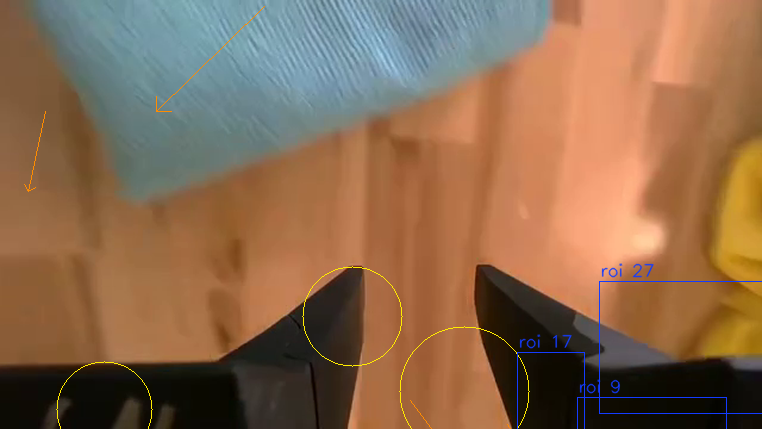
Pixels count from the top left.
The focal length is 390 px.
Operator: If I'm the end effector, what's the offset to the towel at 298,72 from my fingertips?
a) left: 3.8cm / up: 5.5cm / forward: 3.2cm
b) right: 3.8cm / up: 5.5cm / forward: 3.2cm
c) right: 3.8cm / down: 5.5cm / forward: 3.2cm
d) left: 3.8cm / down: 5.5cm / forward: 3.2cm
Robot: a) left: 3.8cm / up: 5.5cm / forward: 3.2cm
